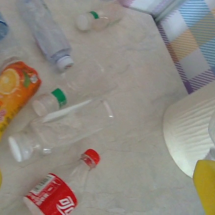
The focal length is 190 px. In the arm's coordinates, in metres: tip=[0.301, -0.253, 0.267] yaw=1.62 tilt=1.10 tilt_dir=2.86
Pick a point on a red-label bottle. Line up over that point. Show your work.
Red-label bottle: at (51, 195)
Going straight down, the gripper lands at: (4, 200)
Offset right in the picture ≈ 0.047 m
Offset up in the picture ≈ 0.004 m
Picture right, in the arm's axes = (cos(yaw), sin(yaw)) = (cos(1.62), sin(1.62)) = (-0.049, 0.999)
Picture up, in the arm's axes = (-sin(yaw), cos(yaw)) = (-0.999, -0.049)
Move = offset right × picture right + offset up × picture up = 0.047 × (-0.049, 0.999) + 0.004 × (-0.999, -0.049) = (-0.006, 0.047) m
Goal = tip + move = (0.301, -0.253) + (-0.006, 0.047) = (0.295, -0.206) m
Length of the move = √((-0.006)² + 0.047²) = 0.047 m
Lined up before moving (within 0.02 m)? 0.047 ≥ 0.02, so no
